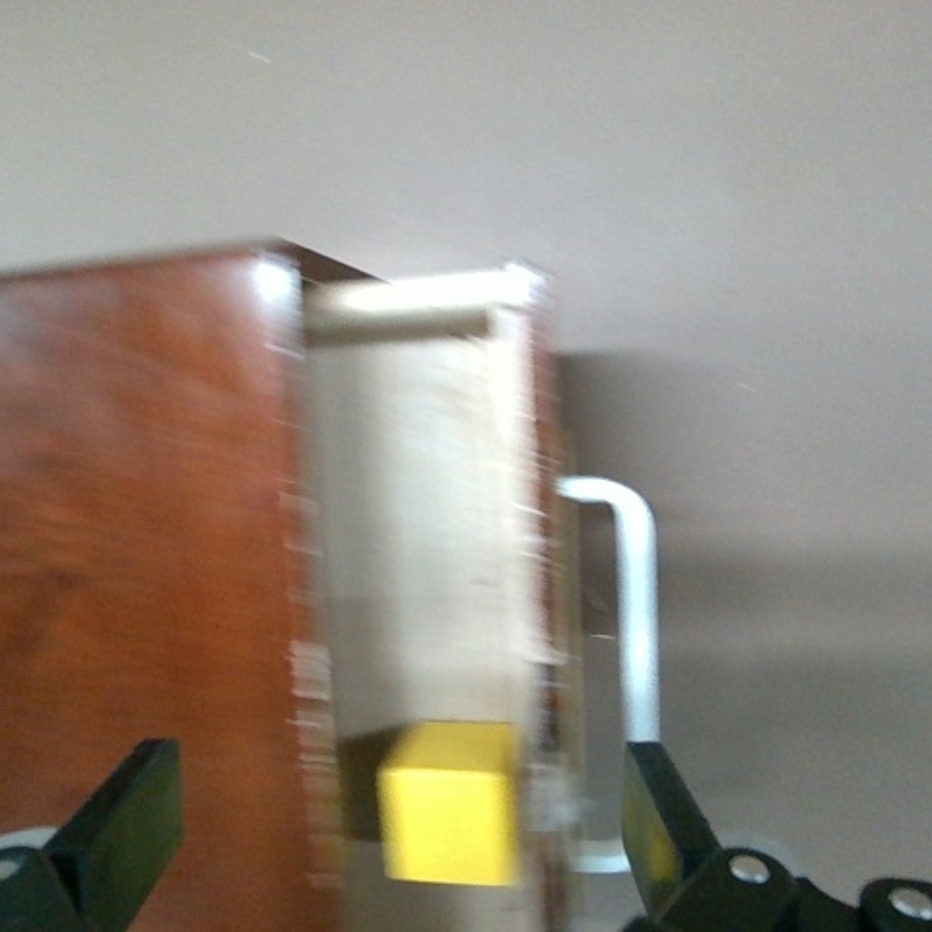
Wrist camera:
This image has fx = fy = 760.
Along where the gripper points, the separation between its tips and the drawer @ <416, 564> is sixteen centimetres.
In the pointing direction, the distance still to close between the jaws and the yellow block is eleven centimetres.
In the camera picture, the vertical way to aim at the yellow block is down.
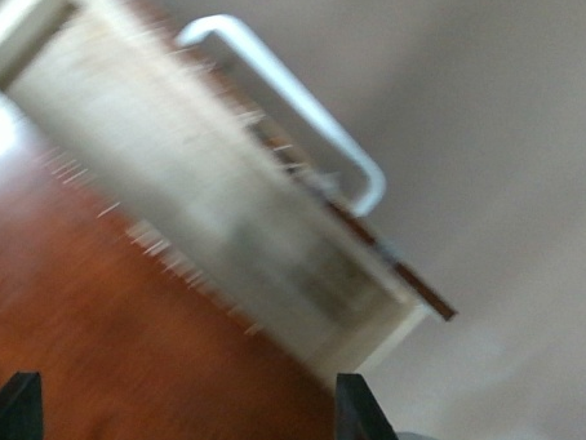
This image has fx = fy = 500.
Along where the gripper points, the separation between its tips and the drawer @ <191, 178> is eighteen centimetres.
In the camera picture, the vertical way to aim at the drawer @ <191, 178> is up.
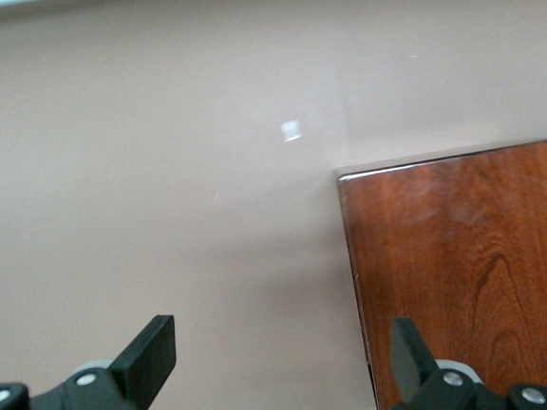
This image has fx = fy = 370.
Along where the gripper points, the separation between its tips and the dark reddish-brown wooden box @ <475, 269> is twenty-three centimetres.
